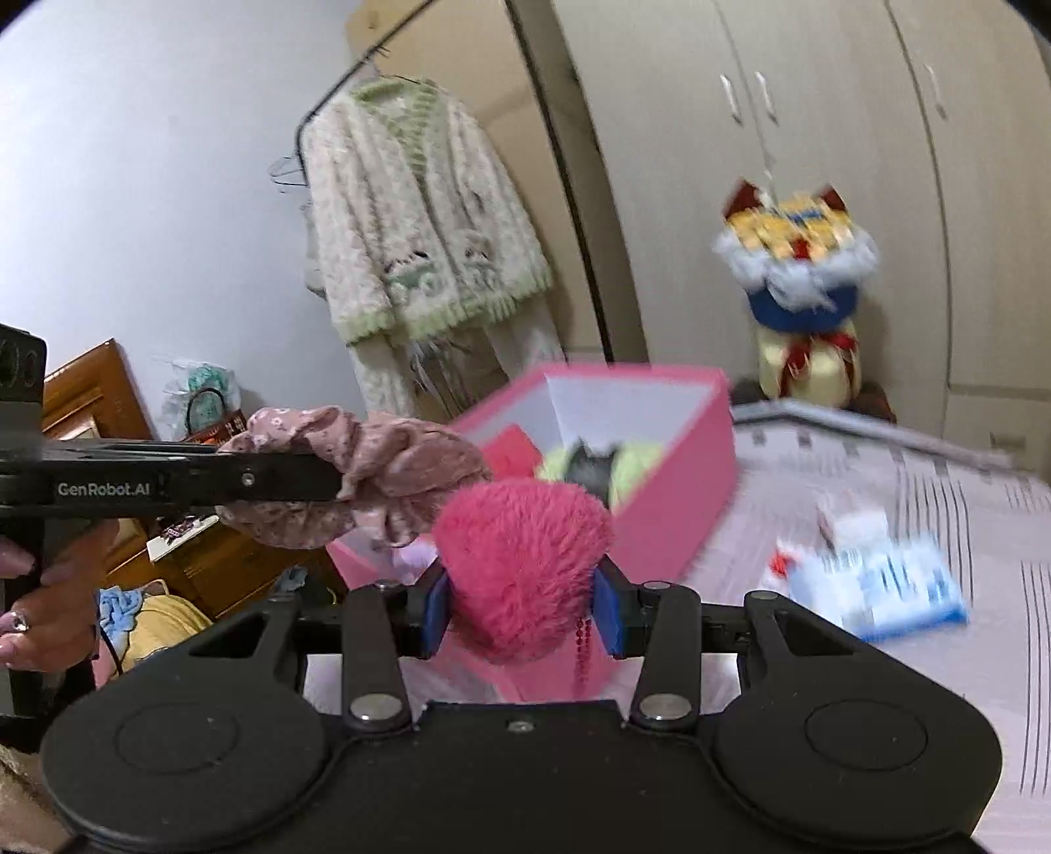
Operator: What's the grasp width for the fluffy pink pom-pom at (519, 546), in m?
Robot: 0.041 m
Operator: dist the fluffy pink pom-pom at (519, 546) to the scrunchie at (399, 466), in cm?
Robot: 7.8 cm
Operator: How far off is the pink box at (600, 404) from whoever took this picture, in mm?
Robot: 479 mm
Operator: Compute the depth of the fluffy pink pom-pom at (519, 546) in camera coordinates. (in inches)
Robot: 5.1 in
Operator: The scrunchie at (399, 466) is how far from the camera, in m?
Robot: 0.188 m
